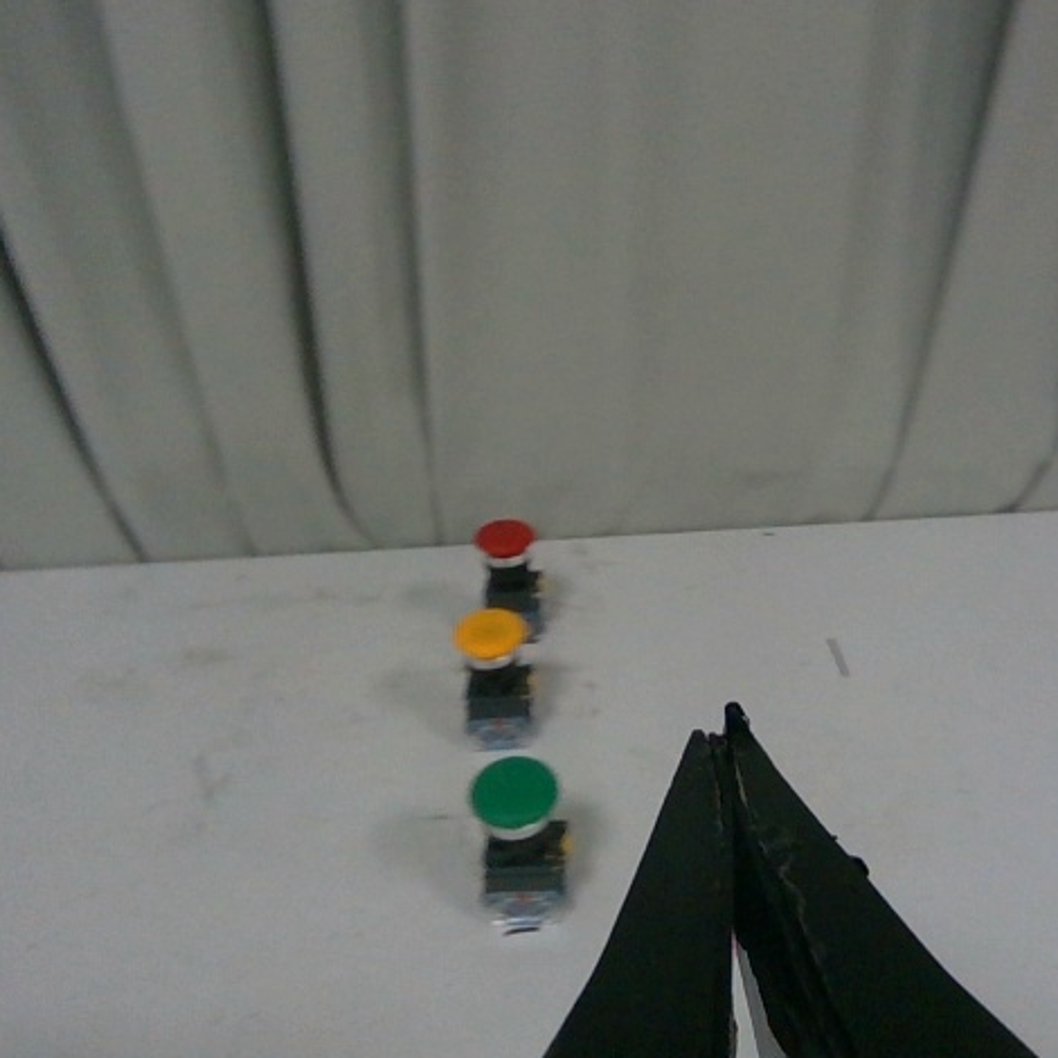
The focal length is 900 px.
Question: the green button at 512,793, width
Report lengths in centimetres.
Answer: 3.6 centimetres

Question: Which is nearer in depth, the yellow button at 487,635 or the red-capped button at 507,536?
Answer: the yellow button

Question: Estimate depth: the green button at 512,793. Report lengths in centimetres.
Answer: 37.0 centimetres

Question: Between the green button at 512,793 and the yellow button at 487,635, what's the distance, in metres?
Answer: 0.113 metres

